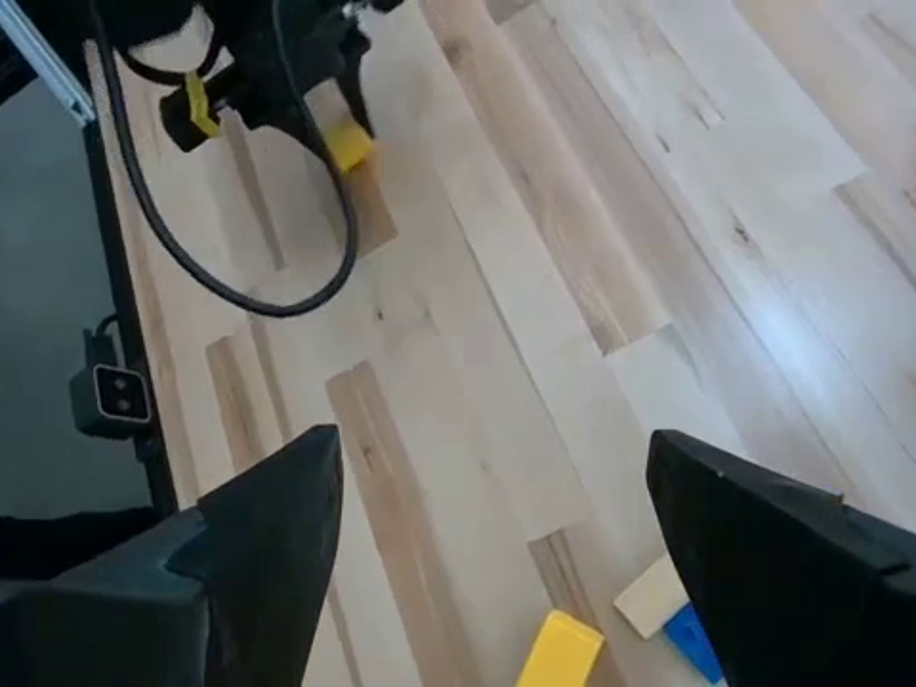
the yellow block at pixel (567, 647) L/R of the fingertips = Right.
the small blue block at pixel (682, 638) distance along gripper axis = 13.7 cm.
vertical aim offset for the small blue block at pixel (682, 638), gripper frame = 18.3 cm down.
the yellow block at pixel (567, 647) forward separation from fingertips along the gripper's axis = 14.1 cm.
